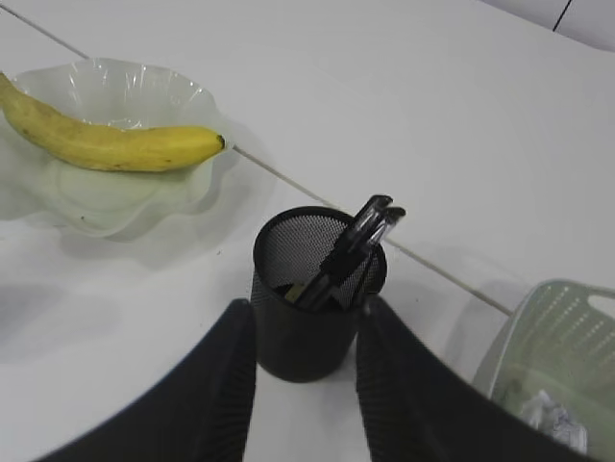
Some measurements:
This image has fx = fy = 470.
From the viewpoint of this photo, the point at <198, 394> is 8cm away.
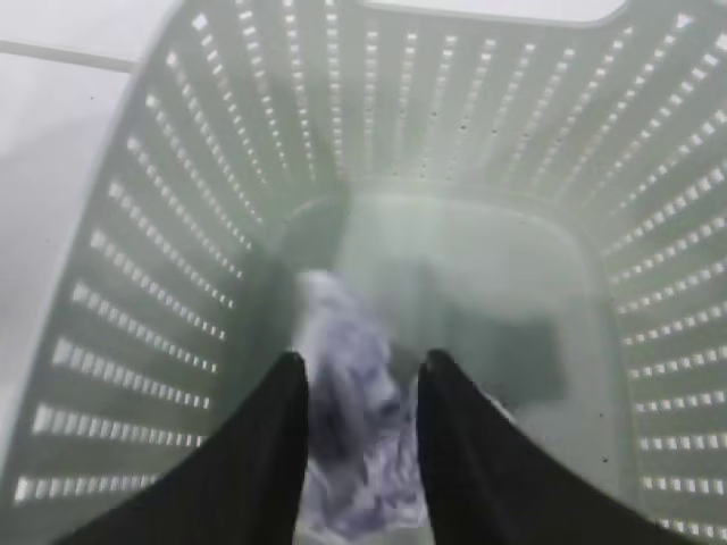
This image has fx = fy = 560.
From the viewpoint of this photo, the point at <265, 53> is 15cm away.
